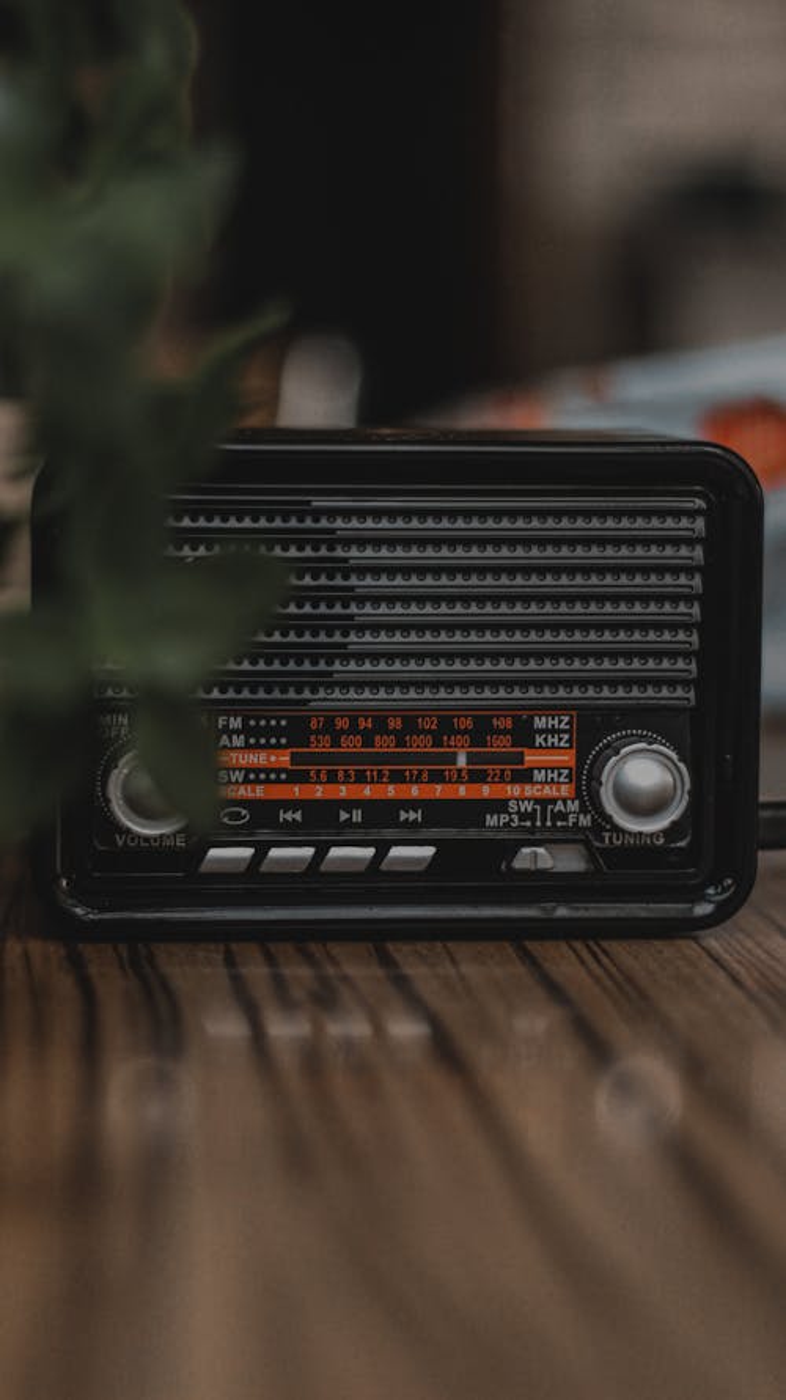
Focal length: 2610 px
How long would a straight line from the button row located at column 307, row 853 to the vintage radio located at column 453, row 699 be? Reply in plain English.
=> Around 0.052 m, point to point.
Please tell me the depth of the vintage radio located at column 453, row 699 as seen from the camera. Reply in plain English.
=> 0.644 m, roughly.
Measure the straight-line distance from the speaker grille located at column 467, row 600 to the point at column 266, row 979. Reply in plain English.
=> About 0.106 m, straight-line.
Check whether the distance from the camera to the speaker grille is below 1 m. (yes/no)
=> yes
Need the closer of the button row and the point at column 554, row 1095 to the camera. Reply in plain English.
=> The point at column 554, row 1095.
